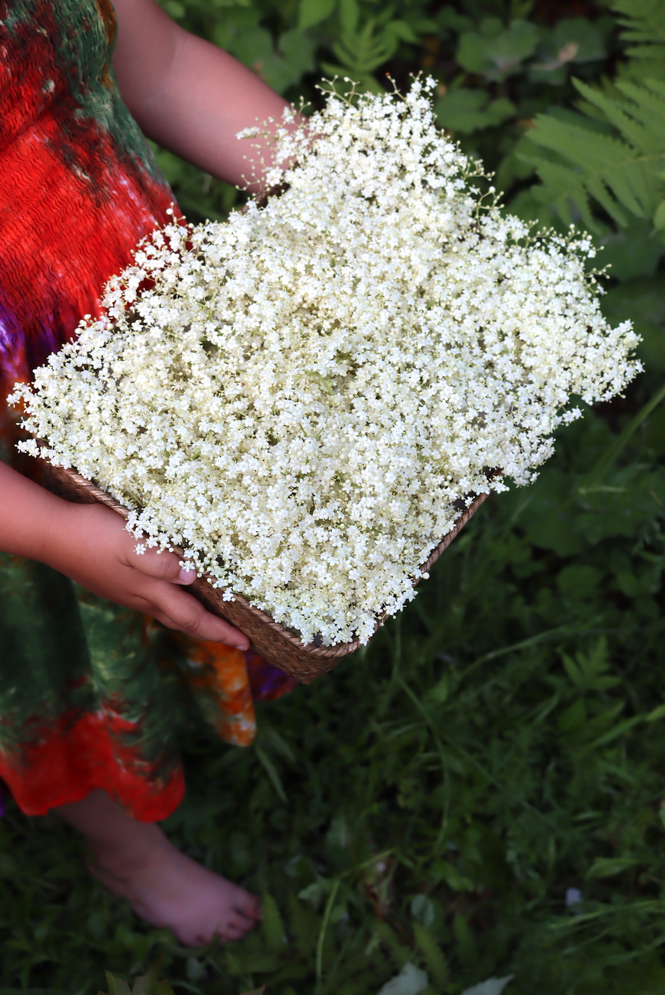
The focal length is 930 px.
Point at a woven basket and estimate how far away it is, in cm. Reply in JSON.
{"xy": [241, 610], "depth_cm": 55.4}
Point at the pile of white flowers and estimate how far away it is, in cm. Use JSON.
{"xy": [332, 369], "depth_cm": 57.1}
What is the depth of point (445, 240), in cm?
62.1
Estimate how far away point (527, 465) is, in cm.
59.3
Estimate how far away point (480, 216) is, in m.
0.65
